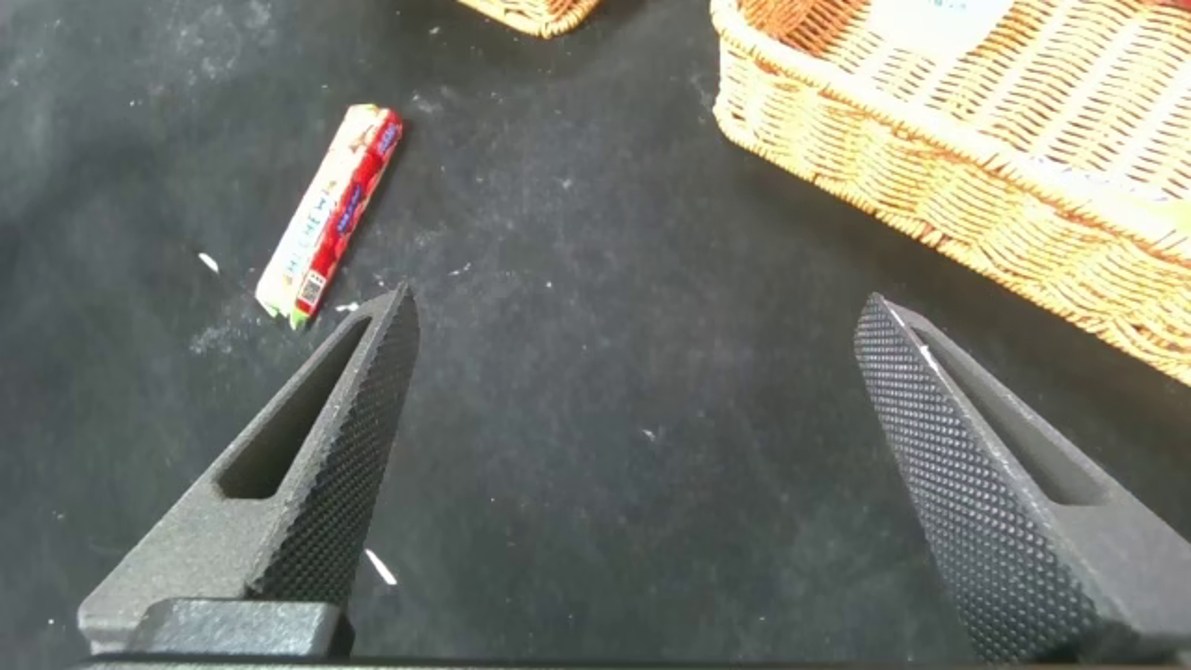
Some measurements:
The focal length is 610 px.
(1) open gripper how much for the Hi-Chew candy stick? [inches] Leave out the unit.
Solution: 1.2
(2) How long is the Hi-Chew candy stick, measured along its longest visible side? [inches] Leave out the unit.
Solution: 5.1
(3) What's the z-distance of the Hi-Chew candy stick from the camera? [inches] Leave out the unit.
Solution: 12.5
